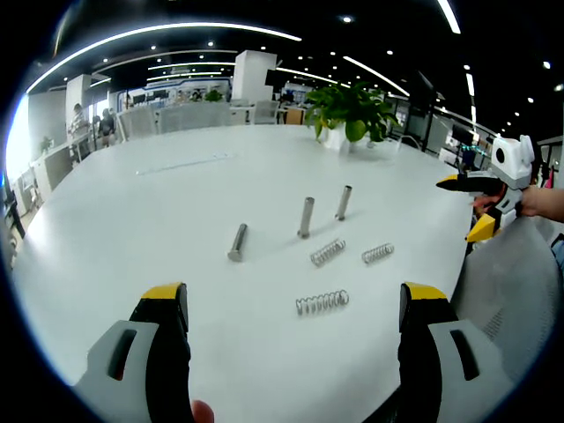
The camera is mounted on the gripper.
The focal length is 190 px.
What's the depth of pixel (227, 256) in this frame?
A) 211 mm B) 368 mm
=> A) 211 mm
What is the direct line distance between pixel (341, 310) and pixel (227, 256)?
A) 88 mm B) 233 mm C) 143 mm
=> C) 143 mm
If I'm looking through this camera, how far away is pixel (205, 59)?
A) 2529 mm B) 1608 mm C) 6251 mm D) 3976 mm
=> D) 3976 mm
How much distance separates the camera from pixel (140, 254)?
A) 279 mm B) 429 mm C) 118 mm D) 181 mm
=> D) 181 mm
